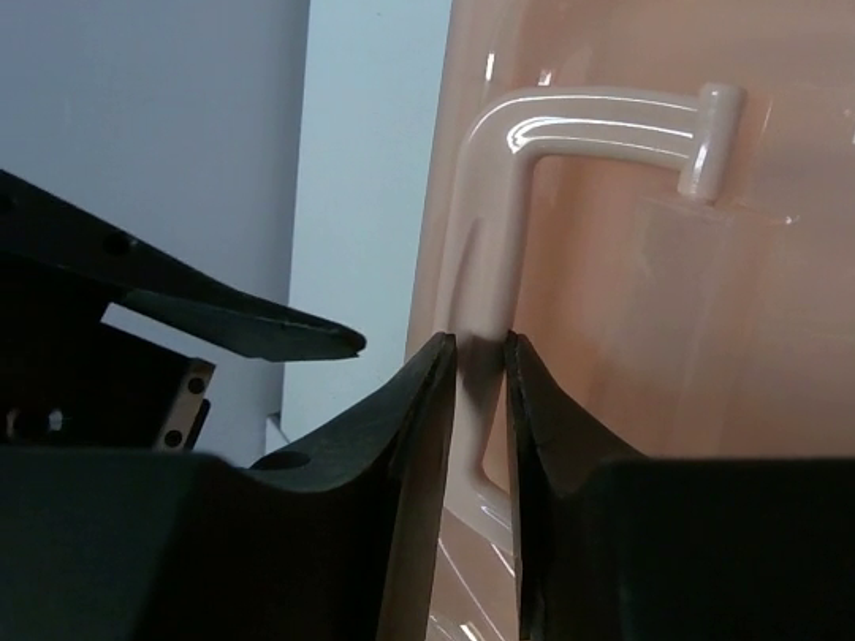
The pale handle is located 6.7cm from the end effector's fingertips.
